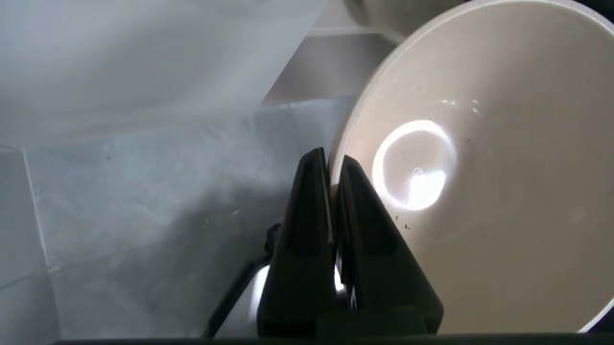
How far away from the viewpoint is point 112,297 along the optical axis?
0.627 metres

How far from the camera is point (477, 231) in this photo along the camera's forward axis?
0.165 meters

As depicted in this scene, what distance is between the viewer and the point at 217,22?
24.7 cm

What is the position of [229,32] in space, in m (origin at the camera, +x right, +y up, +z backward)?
(-0.065, 0.123, -0.268)

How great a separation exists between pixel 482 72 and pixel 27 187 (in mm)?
735

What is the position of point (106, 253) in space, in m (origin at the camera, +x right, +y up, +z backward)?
(-0.401, -0.160, -0.623)

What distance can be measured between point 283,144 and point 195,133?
8.03 inches

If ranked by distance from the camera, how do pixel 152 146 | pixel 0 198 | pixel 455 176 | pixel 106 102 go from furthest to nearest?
1. pixel 152 146
2. pixel 0 198
3. pixel 106 102
4. pixel 455 176

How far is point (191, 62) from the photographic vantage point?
11.89 inches

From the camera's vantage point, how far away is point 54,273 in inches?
23.10

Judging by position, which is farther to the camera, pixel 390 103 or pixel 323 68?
pixel 323 68

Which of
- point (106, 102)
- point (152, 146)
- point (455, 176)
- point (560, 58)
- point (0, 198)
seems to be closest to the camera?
point (560, 58)

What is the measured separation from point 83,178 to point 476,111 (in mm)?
691

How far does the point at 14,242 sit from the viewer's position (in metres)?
0.505

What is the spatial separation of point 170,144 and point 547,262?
670 mm

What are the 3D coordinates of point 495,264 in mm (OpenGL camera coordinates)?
(96, -45, -156)

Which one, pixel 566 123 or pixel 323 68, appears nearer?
pixel 566 123

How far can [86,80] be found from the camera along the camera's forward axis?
10.84 inches

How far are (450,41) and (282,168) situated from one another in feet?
2.130

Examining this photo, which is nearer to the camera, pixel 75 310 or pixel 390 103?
pixel 390 103

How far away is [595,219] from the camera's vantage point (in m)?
0.139

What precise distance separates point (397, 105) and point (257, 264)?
435 millimetres

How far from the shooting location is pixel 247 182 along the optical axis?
730 millimetres
